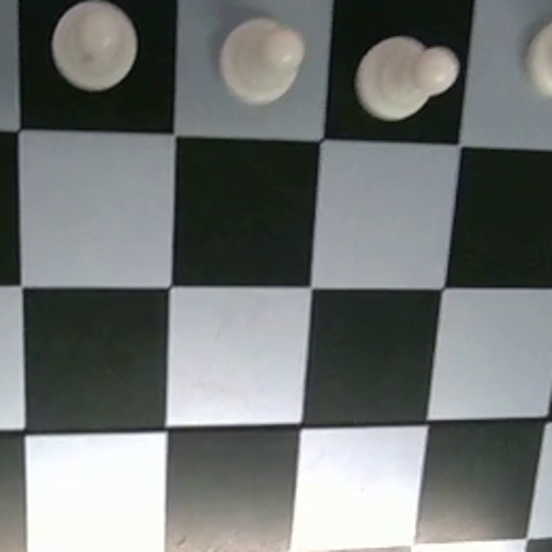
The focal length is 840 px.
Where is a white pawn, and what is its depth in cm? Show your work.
Location: (403, 75)
Endpoints: (381, 41), (424, 102)
Size in pixels = √((424 − 381)² + (102 − 41)²) = 75 px
Real size ≈ 1.5 cm
Depth = focal length × real size / size in pixels = 840 × 1.5 / 75 = 16.8 cm
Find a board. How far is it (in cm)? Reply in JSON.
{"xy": [58, 391], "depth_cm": 18.3}
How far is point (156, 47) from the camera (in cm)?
16.6
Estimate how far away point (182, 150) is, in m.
0.17
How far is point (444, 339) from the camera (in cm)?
19.4
